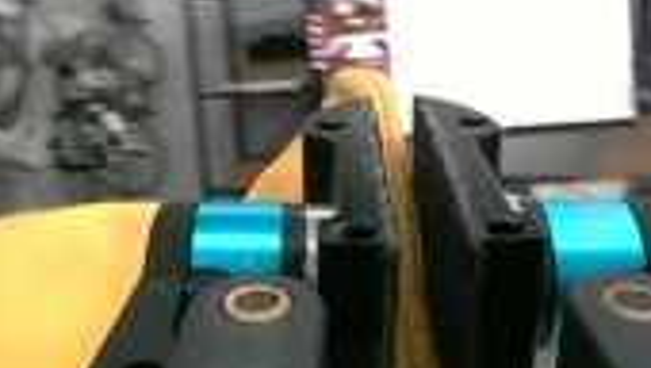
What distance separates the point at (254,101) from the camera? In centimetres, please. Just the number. 335
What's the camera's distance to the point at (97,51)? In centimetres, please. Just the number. 317
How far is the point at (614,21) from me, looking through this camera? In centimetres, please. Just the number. 152
